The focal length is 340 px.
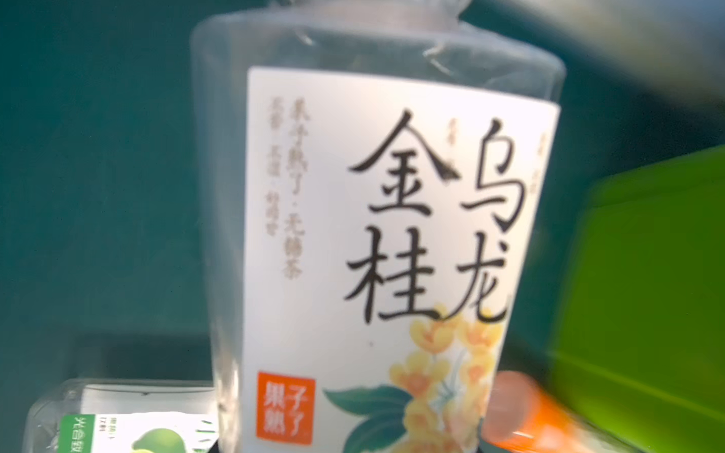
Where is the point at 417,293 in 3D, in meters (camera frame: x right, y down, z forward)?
(0.010, 0.012, 0.064)

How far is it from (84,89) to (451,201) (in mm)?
276

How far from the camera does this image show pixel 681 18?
1.051ft

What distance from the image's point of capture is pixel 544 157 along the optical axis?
6.8 centimetres

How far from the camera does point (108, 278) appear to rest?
8.82 inches

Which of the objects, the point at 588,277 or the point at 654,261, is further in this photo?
the point at 588,277

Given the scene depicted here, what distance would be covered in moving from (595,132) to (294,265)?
411mm

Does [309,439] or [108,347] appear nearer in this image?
[309,439]

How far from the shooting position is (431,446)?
0.07 m

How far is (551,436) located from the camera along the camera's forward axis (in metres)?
0.28

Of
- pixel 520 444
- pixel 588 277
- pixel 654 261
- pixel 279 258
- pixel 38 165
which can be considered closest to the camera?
pixel 279 258

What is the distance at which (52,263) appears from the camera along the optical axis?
214 millimetres

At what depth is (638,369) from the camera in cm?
28.0

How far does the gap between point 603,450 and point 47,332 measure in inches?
17.37

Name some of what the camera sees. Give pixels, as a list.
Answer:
- clear plastic bottle [384, 252]

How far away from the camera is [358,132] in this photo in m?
0.06

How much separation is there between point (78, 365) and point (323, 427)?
244 millimetres

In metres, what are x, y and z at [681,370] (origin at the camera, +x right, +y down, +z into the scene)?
(0.225, 0.095, 0.255)
